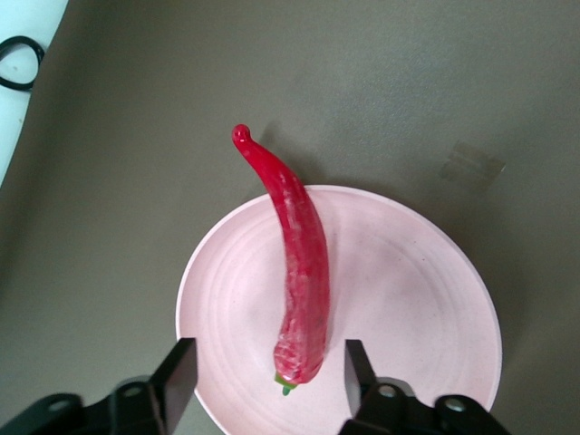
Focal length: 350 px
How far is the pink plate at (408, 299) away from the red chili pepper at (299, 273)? 6.7 centimetres.
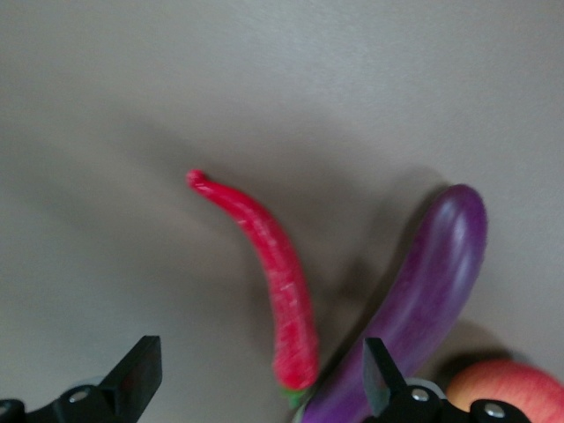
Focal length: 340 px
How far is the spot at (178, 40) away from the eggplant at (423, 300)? 20.0 centimetres.
